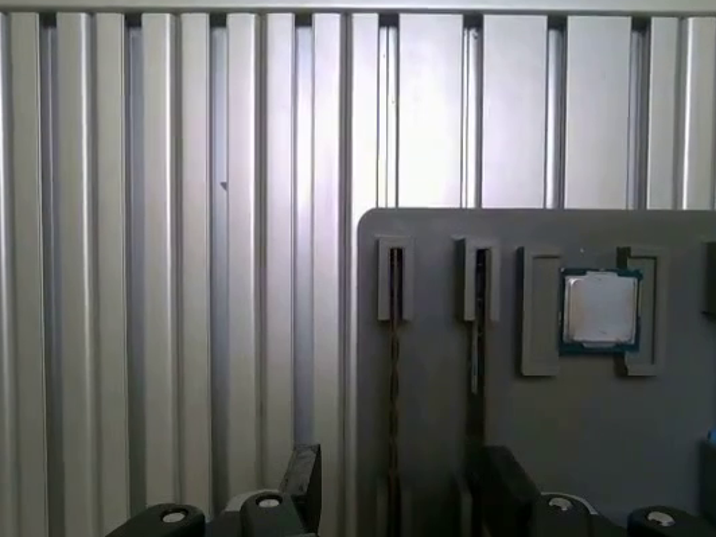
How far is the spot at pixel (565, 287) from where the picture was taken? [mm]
229 mm.
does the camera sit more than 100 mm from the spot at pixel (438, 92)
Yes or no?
Yes.
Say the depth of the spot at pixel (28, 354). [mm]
249 mm.
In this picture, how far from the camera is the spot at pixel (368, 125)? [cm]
24.9 cm.
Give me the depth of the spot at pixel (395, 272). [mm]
219 mm.
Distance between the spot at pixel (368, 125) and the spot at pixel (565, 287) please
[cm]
11.5 cm.
